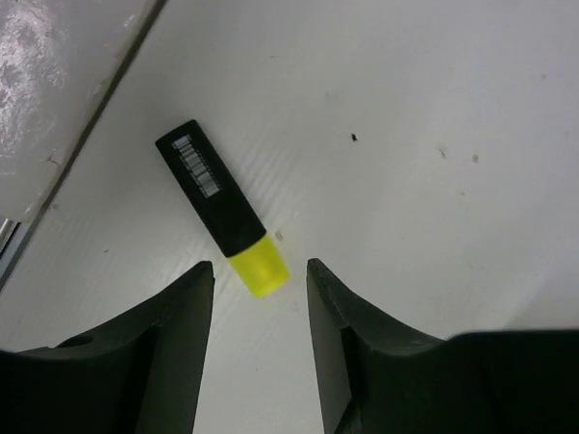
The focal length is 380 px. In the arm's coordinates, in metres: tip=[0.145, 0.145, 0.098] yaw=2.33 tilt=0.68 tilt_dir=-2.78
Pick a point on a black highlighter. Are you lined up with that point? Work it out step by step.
Black highlighter: at (209, 193)
Where the gripper would land if lowered vertically: (230, 229)
Gap right in the image ≈ -0.010 m
Gap up in the image ≈ 0.020 m
Image right, in the arm's axes = (cos(yaw), sin(yaw)) = (cos(2.33), sin(2.33)) = (-0.688, 0.725)
Image up, in the arm's axes = (-sin(yaw), cos(yaw)) = (-0.725, -0.688)
Move = gap right × image right + gap up × image up = -0.010 × (-0.688, 0.725) + 0.020 × (-0.725, -0.688) = (-0.008, -0.021) m
Target = tip + move = (0.145, 0.145) + (-0.008, -0.021) = (0.137, 0.124) m
Length of the move = √((-0.008)² + (-0.021)²) = 0.022 m
Lined up (within 0.02 m)? 0.022 ≥ 0.02, so no
